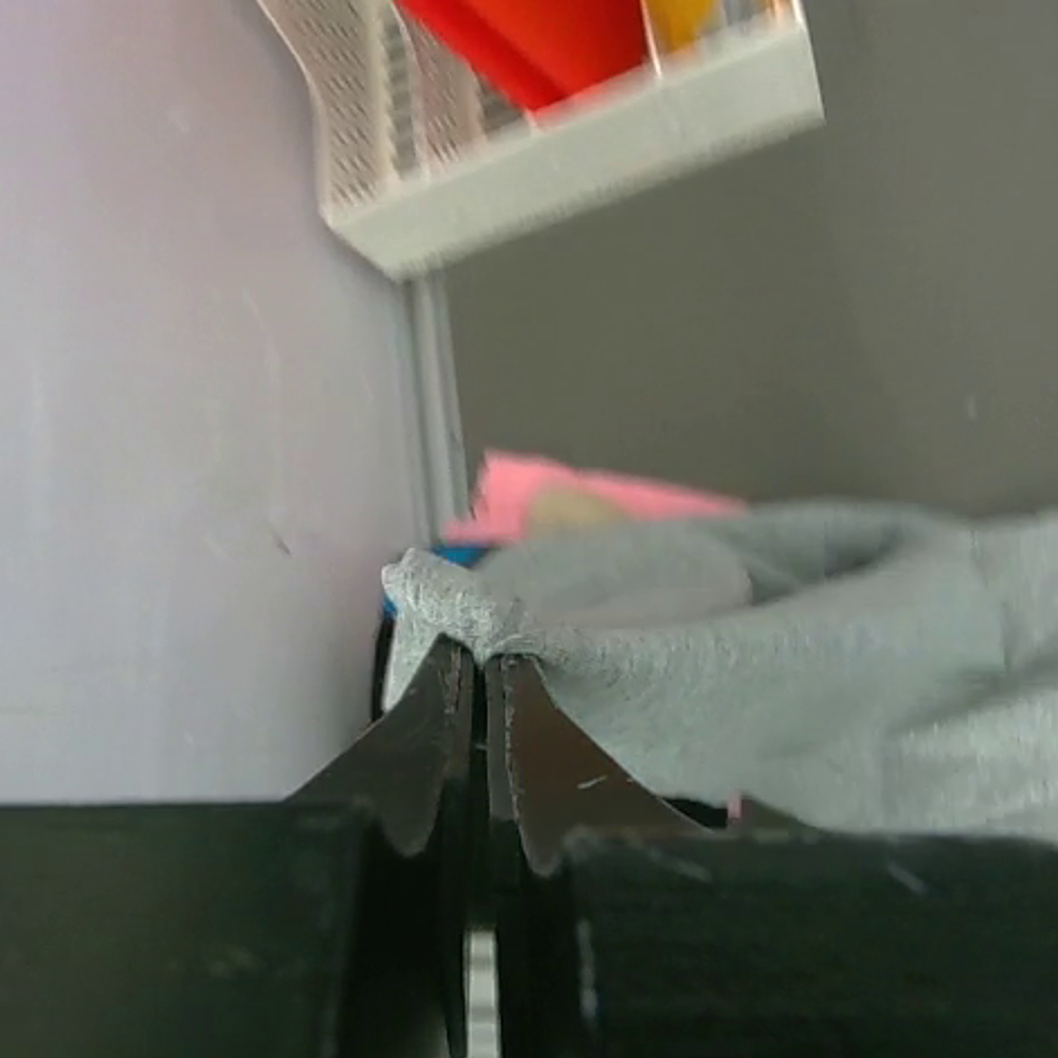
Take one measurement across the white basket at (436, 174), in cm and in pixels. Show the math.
Actual size ≈ 32.0 cm
Edge pixels: (317, 139), (778, 139)
Apparent size = 778 - 317 = 461 px
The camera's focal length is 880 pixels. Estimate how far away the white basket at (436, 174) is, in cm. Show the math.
Depth = focal length × actual size / apparent size = 880 × 32.0 / 461 = 61.1 cm
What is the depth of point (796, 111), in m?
0.544
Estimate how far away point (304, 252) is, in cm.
63.0
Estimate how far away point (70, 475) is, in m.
0.415
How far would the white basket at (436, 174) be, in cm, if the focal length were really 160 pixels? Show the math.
Depth = focal length × actual size / apparent size = 160 × 32.0 / 461 = 11.1 cm
